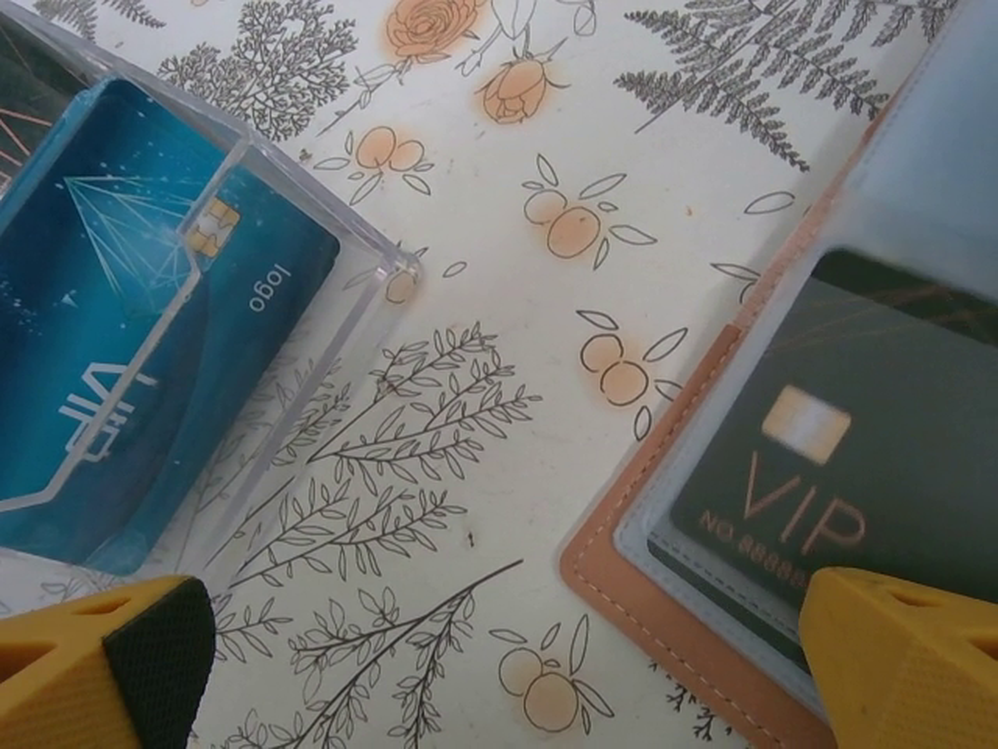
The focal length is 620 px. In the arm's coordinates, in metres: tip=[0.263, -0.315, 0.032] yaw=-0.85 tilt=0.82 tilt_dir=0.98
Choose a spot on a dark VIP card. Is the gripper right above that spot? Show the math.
Dark VIP card: pixel (850, 453)
Going straight down, the gripper lands at: (541, 600)
Error right in the picture ≈ 0.056 m
Error up in the picture ≈ 0.023 m
Picture right, in the arm's axes = (cos(yaw), sin(yaw)) = (cos(-0.85), sin(-0.85)) = (0.660, -0.751)
Picture up, in the arm's axes = (-sin(yaw), cos(yaw)) = (0.751, 0.660)
Move = error right · picture right + error up · picture up = 0.056 · (0.660, -0.751) + 0.023 · (0.751, 0.660) = (0.054, -0.027) m
Target = tip + move = (0.263, -0.315) + (0.054, -0.027) = (0.317, -0.342) m
Length of the move = √(0.054² + (-0.027)²) = 0.060 m
Lined up (within 0.02 m)? 0.060 ≥ 0.02, so no
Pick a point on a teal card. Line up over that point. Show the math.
Teal card: pixel (141, 344)
Going straight down, the gripper lands at: (541, 600)
Error right in the picture ≈ -0.074 m
Error up in the picture ≈ 0.050 m
Picture right, in the arm's axes = (cos(yaw), sin(yaw)) = (cos(-0.85), sin(-0.85)) = (0.660, -0.751)
Picture up, in the arm's axes = (-sin(yaw), cos(yaw)) = (0.751, 0.660)
Move = error right · picture right + error up · picture up = -0.074 · (0.660, -0.751) + 0.050 · (0.751, 0.660) = (-0.011, 0.089) m
Target = tip + move = (0.263, -0.315) + (-0.011, 0.089) = (0.252, -0.226) m
Length of the move = √((-0.011)² + 0.089²) = 0.090 m
Lined up to begin with (within 0.02 m)? 0.090 ≥ 0.02, so no
